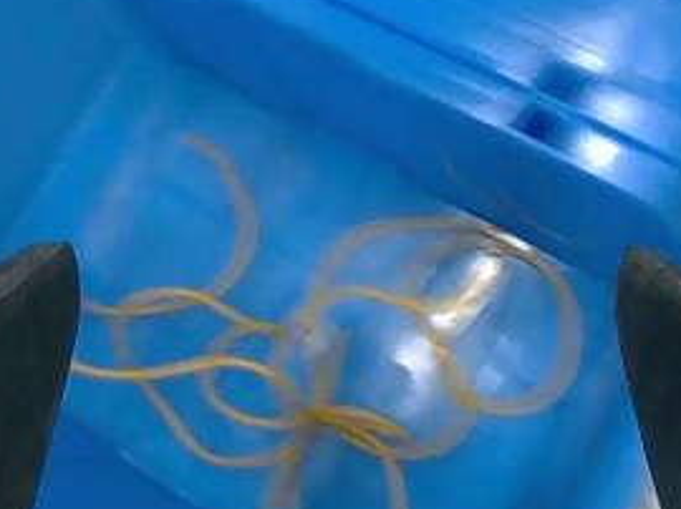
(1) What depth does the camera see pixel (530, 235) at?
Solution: approx. 30.9 cm
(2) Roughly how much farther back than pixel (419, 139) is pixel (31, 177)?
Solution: approx. 7.5 cm
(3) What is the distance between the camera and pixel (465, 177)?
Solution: approx. 28.4 cm
